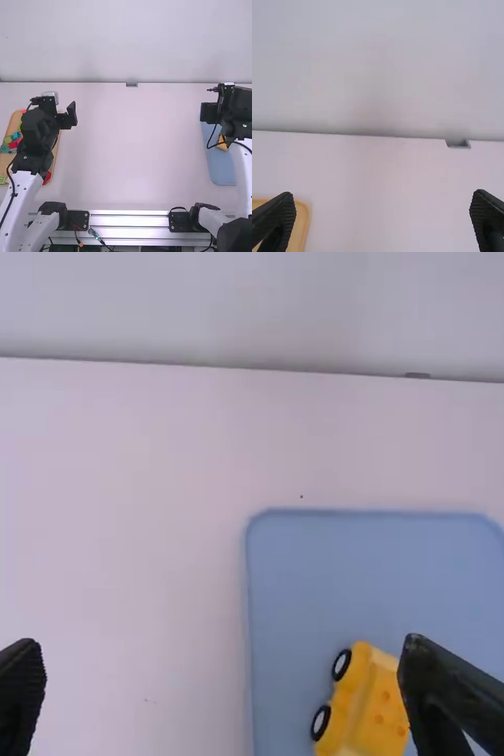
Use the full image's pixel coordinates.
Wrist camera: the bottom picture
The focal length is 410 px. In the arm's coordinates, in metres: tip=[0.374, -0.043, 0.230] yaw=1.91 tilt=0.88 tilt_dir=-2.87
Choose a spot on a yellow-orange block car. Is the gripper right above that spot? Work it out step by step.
Yellow-orange block car: at (365, 704)
Spot straight below the gripper: (194, 685)
Offset right in the image ≈ 0.122 m
Offset up in the image ≈ -0.014 m
Image right, in the arm's axes = (cos(yaw), sin(yaw)) = (cos(1.91), sin(1.91)) = (-0.333, 0.943)
Image up, in the arm's axes = (-sin(yaw), cos(yaw)) = (-0.943, -0.333)
Move = offset right × image right + offset up × image up = 0.122 × (-0.333, 0.943) + (-0.014) × (-0.943, -0.333) = (-0.027, 0.120) m
Goal = tip + move = (0.374, -0.043) + (-0.027, 0.120) = (0.347, 0.077) m
Distance to move = √((-0.027)² + 0.120²) = 0.123 m
Lined up (within 0.02 m)? 0.123 ≥ 0.02, so no
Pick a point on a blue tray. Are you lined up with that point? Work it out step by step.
Blue tray: at (353, 567)
Spot straight below the gripper: (194, 685)
Offset right in the image ≈ 0.149 m
Offset up in the image ≈ 0.104 m
Image right, in the arm's axes = (cos(yaw), sin(yaw)) = (cos(1.91), sin(1.91)) = (-0.333, 0.943)
Image up, in the arm's axes = (-sin(yaw), cos(yaw)) = (-0.943, -0.333)
Move = offset right × image right + offset up × image up = 0.149 × (-0.333, 0.943) + 0.104 × (-0.943, -0.333) = (-0.148, 0.106) m
Goal = tip + move = (0.374, -0.043) + (-0.148, 0.106) = (0.226, 0.063) m
Distance to move = √((-0.148)² + 0.106²) = 0.182 m
Lined up (within 0.02 m)? 0.182 ≥ 0.02, so no
